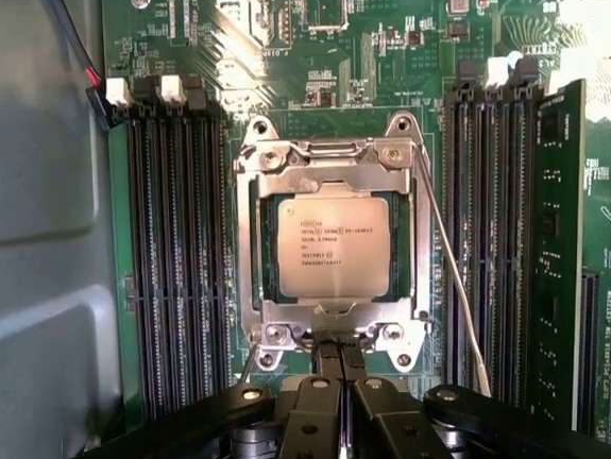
Operator: Next: the point at (276, 411) or the point at (304, 38), which is closer to the camera?
Robot: the point at (276, 411)
Operator: what is distance of the point at (85, 1) to the camera
Robot: around 15.8 cm
Operator: what depth is the point at (388, 343) at
Robot: around 16.6 cm
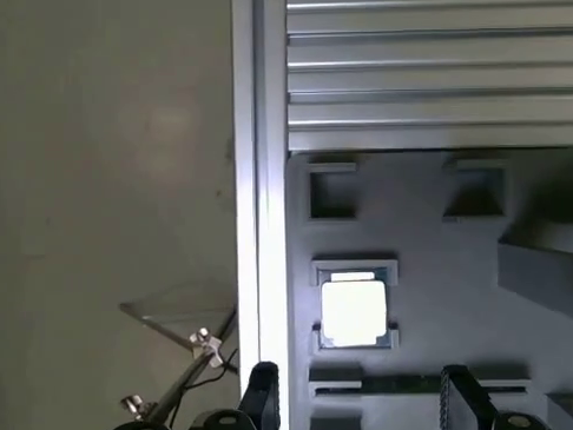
Operator: Next: the point at (188, 147) or the point at (559, 365), which is closer to the camera?
Robot: the point at (559, 365)
Operator: what is distance of the point at (287, 130) to the camera
Robot: around 32.0 cm
Operator: what depth is the point at (118, 381) at
Robot: around 112.6 cm
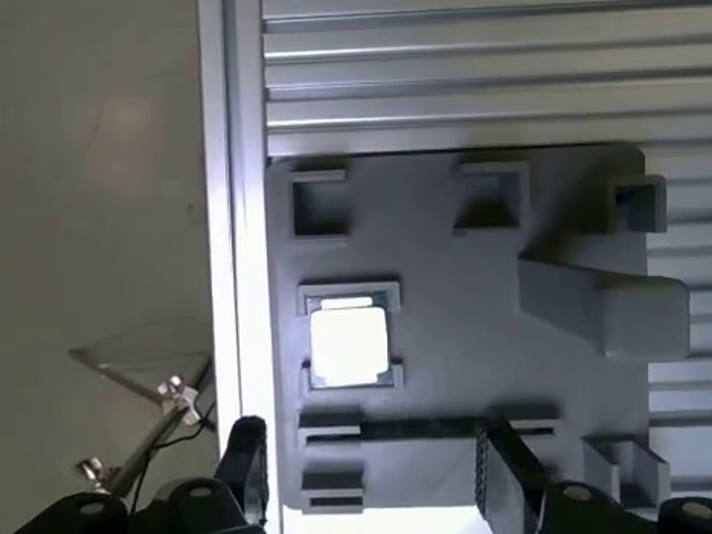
Operator: Next: the point at (607, 77) or the point at (145, 365), which is closer to the camera?
Robot: the point at (607, 77)
Operator: what is distance of the point at (125, 154) to the camera
Robot: around 109.1 cm
Operator: what depth is the point at (20, 250) at
Robot: around 109.2 cm
